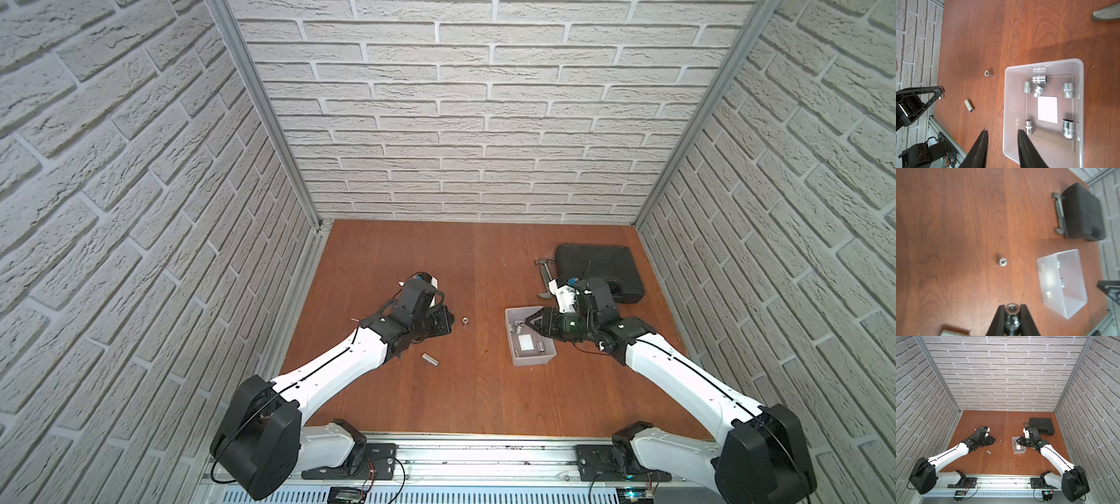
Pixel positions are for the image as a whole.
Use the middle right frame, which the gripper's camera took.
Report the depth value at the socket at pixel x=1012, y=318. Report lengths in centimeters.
Maybe 6.4 cm.
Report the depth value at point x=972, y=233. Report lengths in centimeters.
Maybe 20.6 cm.
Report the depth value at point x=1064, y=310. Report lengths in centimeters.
Maybe 20.0 cm.
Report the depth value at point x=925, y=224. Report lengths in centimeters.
Maybe 17.1 cm.
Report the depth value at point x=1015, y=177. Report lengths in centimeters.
Maybe 28.8 cm.
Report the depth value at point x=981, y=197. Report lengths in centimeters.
Maybe 22.7 cm.
